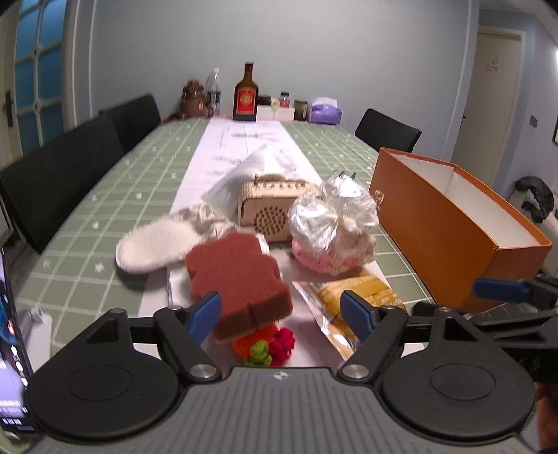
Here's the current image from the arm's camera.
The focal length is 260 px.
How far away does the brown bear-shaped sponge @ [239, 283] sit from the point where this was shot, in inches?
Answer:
About 8.3 inches from the camera.
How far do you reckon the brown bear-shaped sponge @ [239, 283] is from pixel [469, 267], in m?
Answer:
Estimated: 0.256 metres.
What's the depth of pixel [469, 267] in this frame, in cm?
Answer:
Somewhere near 24.3 centimetres.
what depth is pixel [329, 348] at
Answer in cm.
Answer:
It's roughly 23.5 centimetres from the lens.
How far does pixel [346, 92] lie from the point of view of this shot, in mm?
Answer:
Somewhere near 1139 millimetres.
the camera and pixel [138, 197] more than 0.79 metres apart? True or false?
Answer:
false
